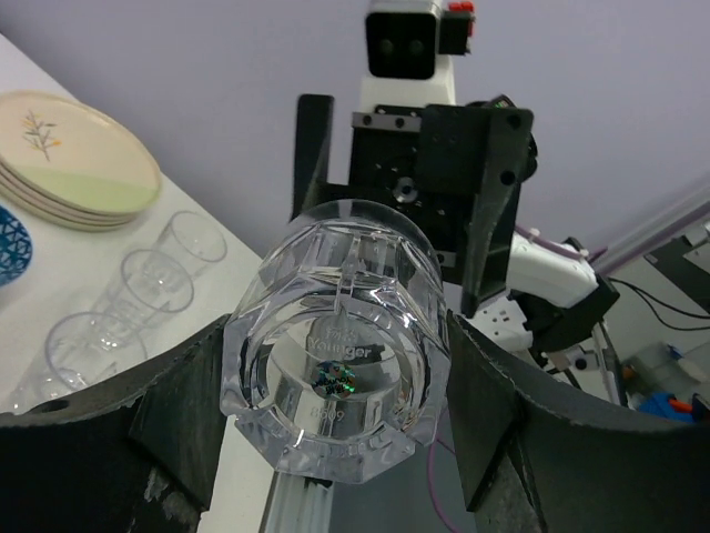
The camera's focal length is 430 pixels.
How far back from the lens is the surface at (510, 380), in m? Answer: 0.09
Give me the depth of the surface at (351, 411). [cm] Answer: 13
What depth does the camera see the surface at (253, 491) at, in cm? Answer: 50
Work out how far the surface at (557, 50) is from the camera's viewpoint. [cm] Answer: 64
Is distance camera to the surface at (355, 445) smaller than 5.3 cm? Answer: No.
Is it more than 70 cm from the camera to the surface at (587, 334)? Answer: No.
